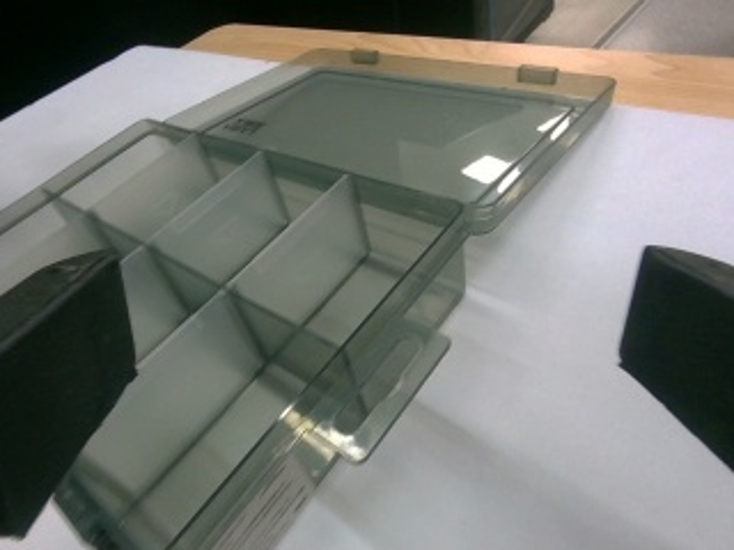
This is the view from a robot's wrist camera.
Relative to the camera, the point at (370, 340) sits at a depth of 134mm.
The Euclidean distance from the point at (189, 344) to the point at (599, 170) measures 186mm.
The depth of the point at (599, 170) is 224mm.
